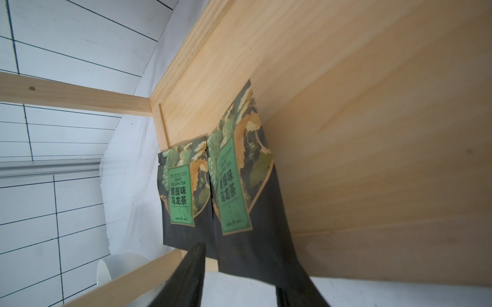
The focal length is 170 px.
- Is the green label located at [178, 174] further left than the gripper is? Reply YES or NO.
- YES
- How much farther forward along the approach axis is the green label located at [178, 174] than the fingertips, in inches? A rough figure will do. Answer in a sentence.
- Counting only the direction the gripper points, the green label located at [178, 174] is ahead of the jaw tips by 3 in.
